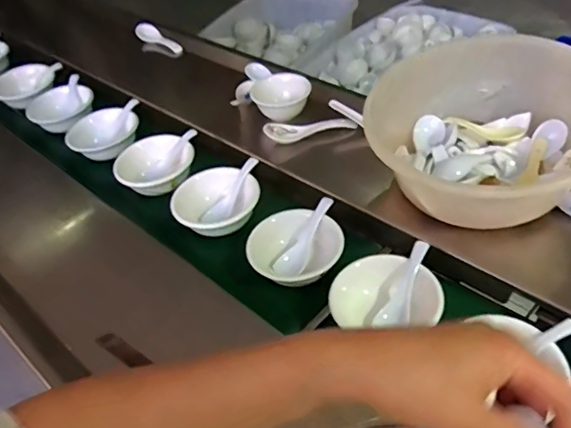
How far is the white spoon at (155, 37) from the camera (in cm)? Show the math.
Edges: (135, 26), (183, 51)
True span parallel to the image plane: about 11.0 cm
Apparent span = sqrt((183 - 135)^2 + (51 - 26)^2) = 54 px
Focal length: about 510 px
Distance = focal length * true span / apparent span = 510 * 11.0 / 54 = 103.9 cm
